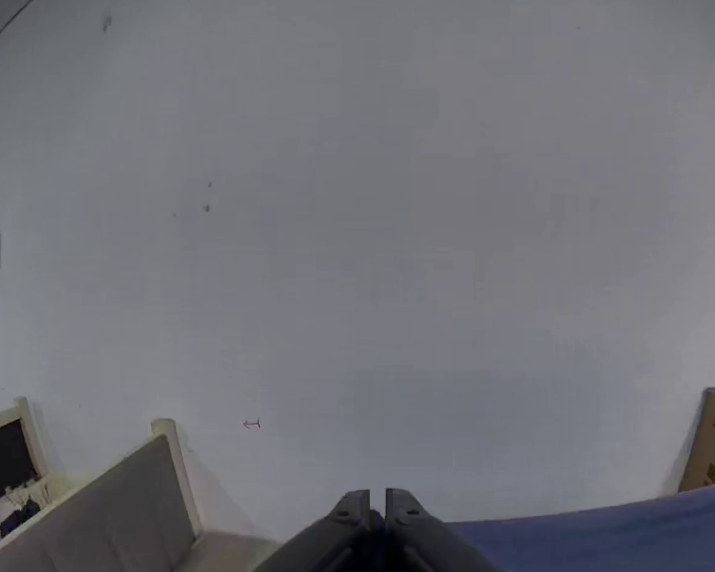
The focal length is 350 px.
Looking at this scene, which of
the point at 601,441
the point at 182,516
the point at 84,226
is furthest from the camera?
the point at 84,226

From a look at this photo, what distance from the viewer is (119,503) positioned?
22.26 inches

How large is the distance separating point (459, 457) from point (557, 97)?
2.902 ft

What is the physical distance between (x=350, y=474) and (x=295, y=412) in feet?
0.687

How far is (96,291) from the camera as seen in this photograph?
0.891 metres

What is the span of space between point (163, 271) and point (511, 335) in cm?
86.9

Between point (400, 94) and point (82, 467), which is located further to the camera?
point (82, 467)

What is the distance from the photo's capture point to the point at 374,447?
0.758 m

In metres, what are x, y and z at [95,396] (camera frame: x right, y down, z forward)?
(-0.879, 0.320, 0.908)

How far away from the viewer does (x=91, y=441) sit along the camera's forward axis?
0.925 m

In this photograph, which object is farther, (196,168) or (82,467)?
(82,467)

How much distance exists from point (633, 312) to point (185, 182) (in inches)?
44.59

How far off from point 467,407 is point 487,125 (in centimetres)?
63.3

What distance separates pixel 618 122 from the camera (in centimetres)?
62.6

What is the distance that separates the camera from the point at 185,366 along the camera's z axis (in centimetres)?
83.7

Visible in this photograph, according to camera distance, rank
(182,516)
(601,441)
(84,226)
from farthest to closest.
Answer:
1. (84,226)
2. (182,516)
3. (601,441)

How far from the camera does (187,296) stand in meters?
0.829

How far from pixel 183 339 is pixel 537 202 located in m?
0.909

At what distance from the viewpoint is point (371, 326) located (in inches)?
29.62

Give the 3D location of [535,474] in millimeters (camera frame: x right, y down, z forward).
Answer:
(441, 448, 690)

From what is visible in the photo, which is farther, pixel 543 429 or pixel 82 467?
pixel 82 467

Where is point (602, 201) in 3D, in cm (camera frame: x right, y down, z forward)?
(53.7, -21.5, 64.8)

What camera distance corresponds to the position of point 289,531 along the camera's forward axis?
0.805 metres
